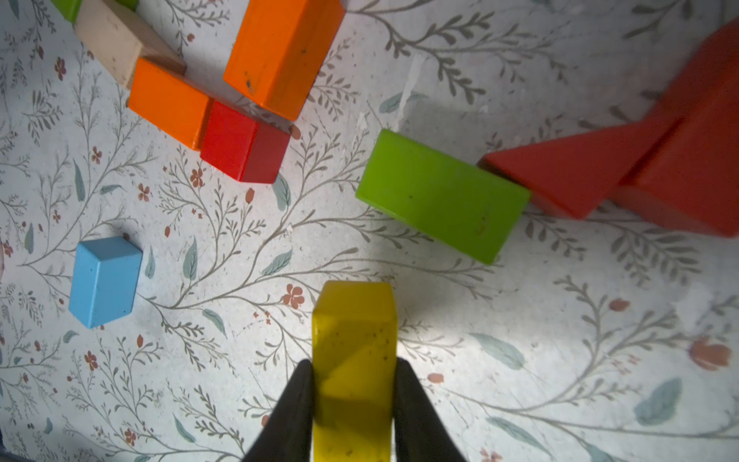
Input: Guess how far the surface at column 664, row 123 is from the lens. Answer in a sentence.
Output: The depth of the surface at column 664, row 123 is 3.1 in.
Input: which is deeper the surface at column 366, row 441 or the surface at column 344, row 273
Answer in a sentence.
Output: In terms of distance to the camera, between the surface at column 366, row 441 and the surface at column 344, row 273 the larger belongs to the surface at column 344, row 273.
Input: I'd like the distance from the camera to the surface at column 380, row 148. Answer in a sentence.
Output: The camera is separated from the surface at column 380, row 148 by 4.2 in.
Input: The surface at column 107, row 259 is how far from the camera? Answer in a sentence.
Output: From the lens, the surface at column 107, row 259 is about 7.4 in away.
